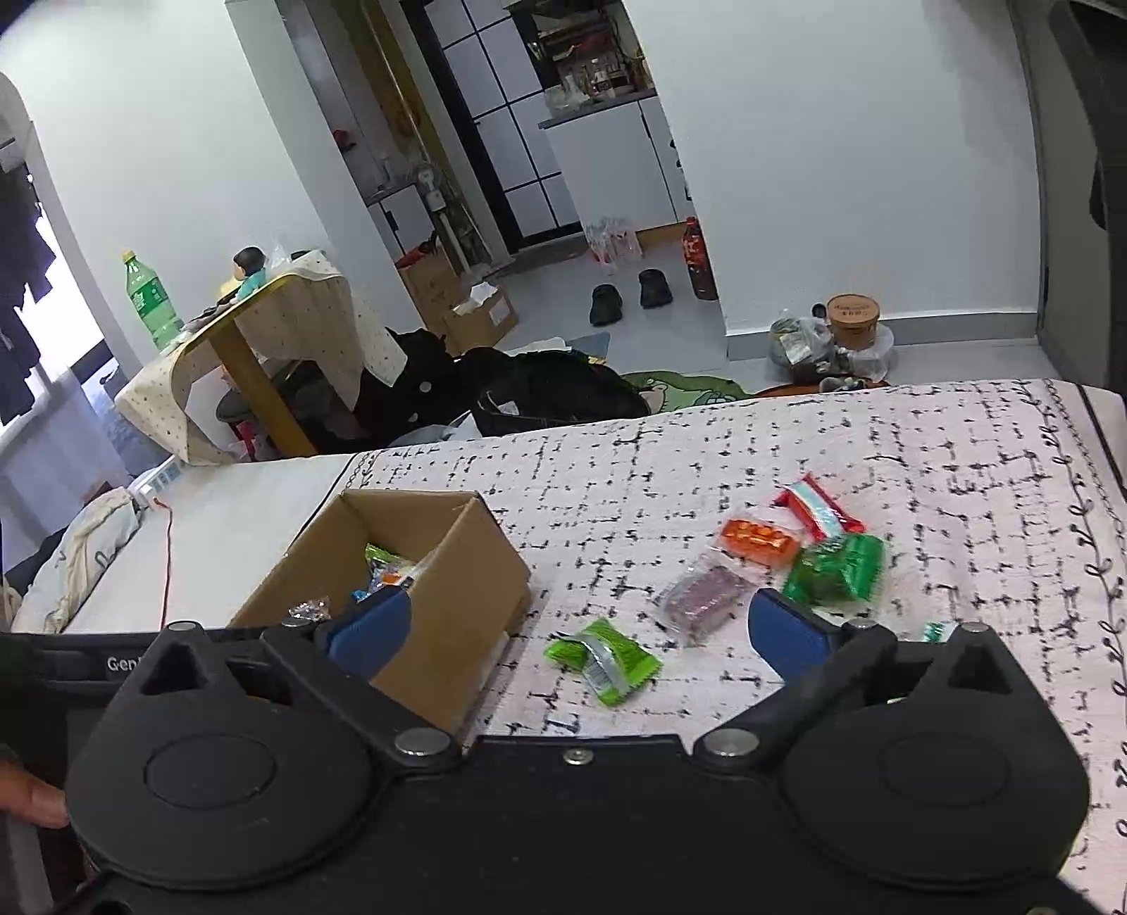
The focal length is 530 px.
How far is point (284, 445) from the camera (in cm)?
108.9
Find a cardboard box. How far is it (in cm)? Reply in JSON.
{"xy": [432, 284], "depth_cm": 194.6}
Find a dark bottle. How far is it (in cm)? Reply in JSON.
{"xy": [694, 262], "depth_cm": 162.4}
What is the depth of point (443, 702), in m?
0.28
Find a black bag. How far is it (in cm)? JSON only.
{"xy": [549, 388], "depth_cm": 118.8}
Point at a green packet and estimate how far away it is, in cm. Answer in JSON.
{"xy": [616, 665], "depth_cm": 27.6}
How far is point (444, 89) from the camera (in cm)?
251.8
